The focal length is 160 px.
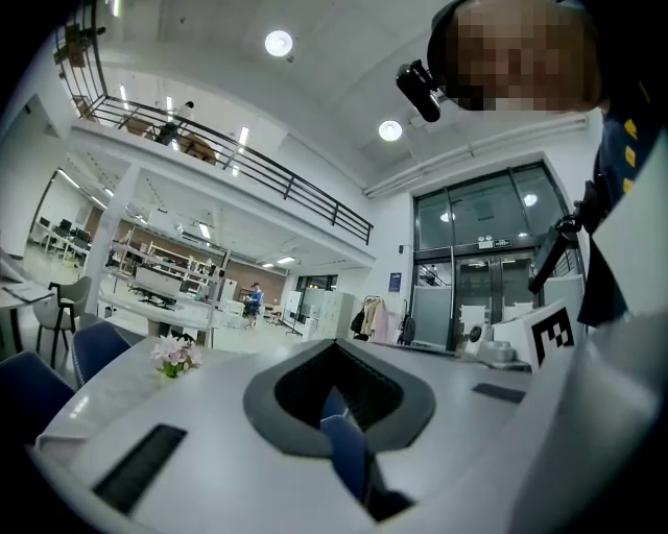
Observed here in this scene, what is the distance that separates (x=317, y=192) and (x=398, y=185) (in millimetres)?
2411

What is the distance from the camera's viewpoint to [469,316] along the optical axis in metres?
2.442

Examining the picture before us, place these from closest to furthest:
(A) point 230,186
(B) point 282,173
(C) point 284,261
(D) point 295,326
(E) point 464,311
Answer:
(A) point 230,186, (E) point 464,311, (B) point 282,173, (C) point 284,261, (D) point 295,326

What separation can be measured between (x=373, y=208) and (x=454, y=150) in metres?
2.953

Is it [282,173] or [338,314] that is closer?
[282,173]

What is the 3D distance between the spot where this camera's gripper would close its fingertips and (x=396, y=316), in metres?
3.569

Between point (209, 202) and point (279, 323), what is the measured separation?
5.526 meters

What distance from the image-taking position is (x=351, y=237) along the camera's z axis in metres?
3.862

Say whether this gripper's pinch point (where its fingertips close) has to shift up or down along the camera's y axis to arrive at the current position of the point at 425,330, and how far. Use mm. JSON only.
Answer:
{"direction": "down", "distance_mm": 1411}

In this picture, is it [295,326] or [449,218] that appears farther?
[295,326]

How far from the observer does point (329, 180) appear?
4.010 meters

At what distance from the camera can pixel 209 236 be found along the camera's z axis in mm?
3870

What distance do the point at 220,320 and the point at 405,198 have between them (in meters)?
6.849

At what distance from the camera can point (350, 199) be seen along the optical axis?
4.429m

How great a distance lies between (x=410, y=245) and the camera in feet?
12.302

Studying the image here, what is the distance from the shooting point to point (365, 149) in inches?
165.44

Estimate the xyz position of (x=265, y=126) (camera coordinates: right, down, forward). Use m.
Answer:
(-1.959, -4.028, 3.525)

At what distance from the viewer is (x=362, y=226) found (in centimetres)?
445.5

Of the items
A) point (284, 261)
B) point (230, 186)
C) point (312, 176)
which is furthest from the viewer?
point (284, 261)

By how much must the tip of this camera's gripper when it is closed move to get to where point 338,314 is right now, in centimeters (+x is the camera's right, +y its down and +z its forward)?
(14.9, 130.6, 405.5)

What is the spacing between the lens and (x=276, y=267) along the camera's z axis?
670.7cm

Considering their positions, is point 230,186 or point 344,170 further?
point 344,170

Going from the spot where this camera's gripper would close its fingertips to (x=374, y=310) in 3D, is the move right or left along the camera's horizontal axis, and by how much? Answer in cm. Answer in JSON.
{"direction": "right", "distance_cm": 87.4}

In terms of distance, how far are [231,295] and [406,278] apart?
6.905m

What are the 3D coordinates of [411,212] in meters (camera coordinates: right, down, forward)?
(2.186, -1.454, 4.003)

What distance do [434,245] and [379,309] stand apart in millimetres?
2103

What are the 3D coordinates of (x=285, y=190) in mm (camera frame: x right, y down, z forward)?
(-1001, -1570, 3085)
